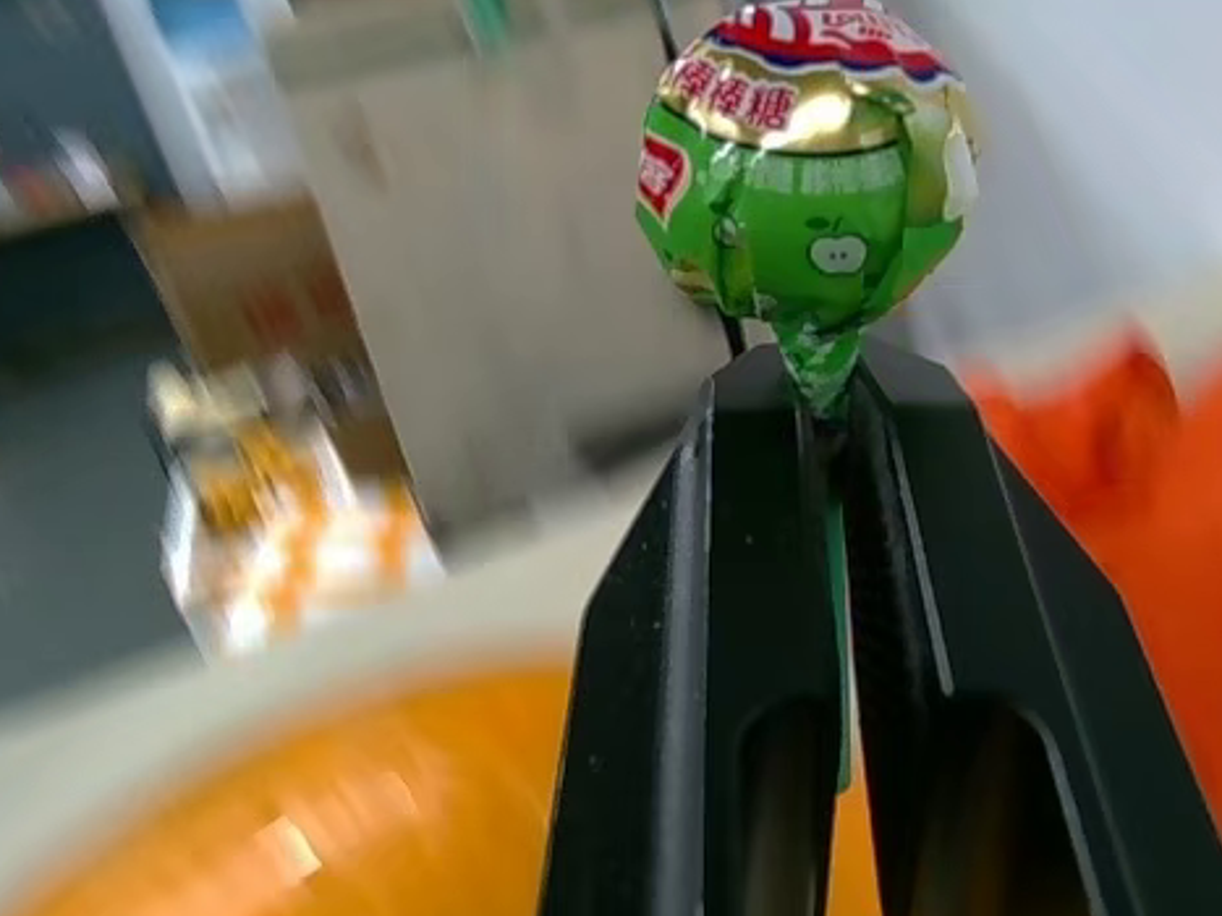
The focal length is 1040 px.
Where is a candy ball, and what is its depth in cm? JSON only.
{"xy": [804, 166], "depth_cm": 7.3}
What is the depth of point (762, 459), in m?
0.074
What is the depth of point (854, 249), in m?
0.075
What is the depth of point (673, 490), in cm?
7.4
